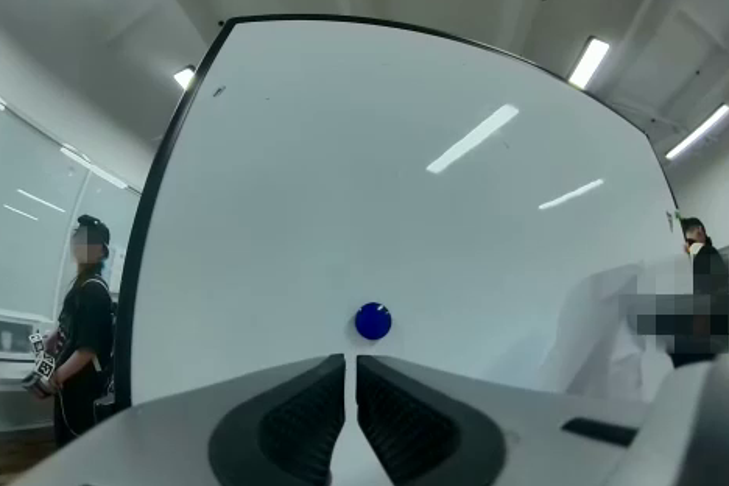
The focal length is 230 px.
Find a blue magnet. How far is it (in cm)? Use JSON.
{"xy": [373, 321], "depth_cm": 18.3}
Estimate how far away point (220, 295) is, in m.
0.185
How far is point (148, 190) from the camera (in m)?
0.207
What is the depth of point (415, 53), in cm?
31.4
